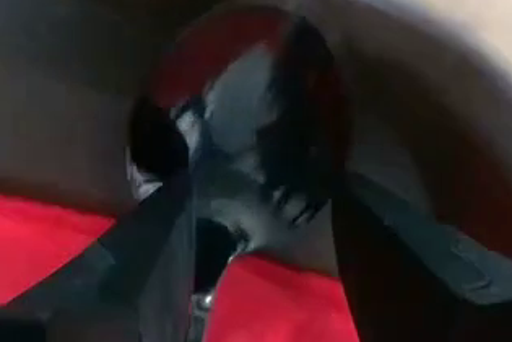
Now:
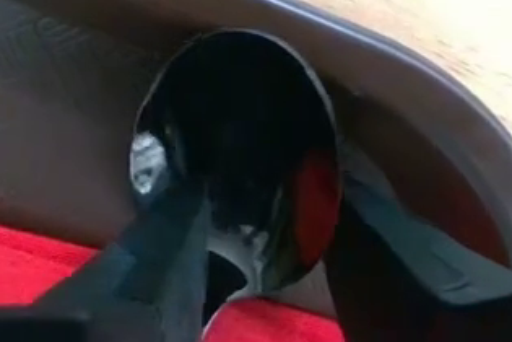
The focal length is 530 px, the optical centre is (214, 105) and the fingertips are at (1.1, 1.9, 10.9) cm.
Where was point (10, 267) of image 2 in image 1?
[27, 242]
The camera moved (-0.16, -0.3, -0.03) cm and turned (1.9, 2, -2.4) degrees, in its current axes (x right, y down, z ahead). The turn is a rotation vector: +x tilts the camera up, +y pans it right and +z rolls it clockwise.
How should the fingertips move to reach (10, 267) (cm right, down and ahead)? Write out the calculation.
In image 1: (27, 242)
Lens distortion: small
Corrected for the turn = (27, 242) rotated by (-1.9, -2, 2.4) degrees = (-2, 254)
Shift in y = 254 - 267 = -13 px
Pixels from centre = 254 - 105 = 149 px
Depth = (focal length · move down - pixels from centre · move ahead) / shift = (530 · (-0.3) - 149 · (-0.03)) / (-13) = (-159 - (-4.47)) / (-13) = -154.53 / (-13) = 11.9 cm
Right of the camera = (x - centre x) · depth / focal length = (10 - 214) · 11.9 / 530 = -4.6 cm
Down from the camera = (y - centre y) · depth / focal length = (267 - 105) · 11.9 / 530 = 3.6 cm
Offset = (right, down, depth) - fingertips = (-4.6, 3.6, 11.9) - (1.1, 1.9, 10.9) = (-5.7, 1.7, 1.0) cm
Between the fingers? no
